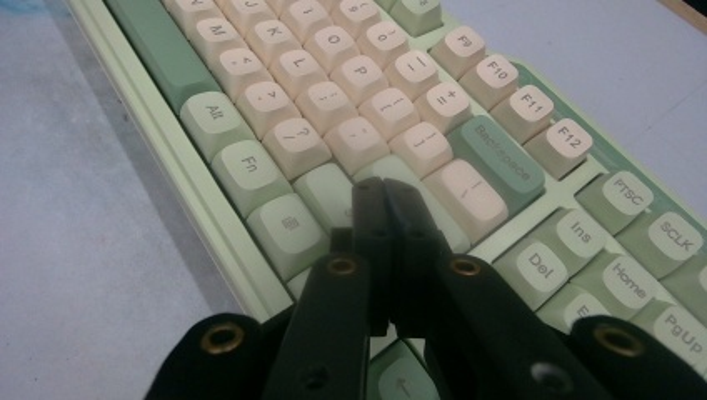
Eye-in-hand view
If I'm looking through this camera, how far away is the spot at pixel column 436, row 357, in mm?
Approximately 74 mm.
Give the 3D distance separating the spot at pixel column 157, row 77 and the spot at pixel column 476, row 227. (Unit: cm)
Approximately 12.1 cm.
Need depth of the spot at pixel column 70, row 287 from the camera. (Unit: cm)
Approximately 11.1 cm.
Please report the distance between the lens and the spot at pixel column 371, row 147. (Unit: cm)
Approximately 12.2 cm.
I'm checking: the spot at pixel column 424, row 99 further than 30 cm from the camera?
Nope.
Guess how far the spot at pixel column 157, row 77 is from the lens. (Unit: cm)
Approximately 12.8 cm.
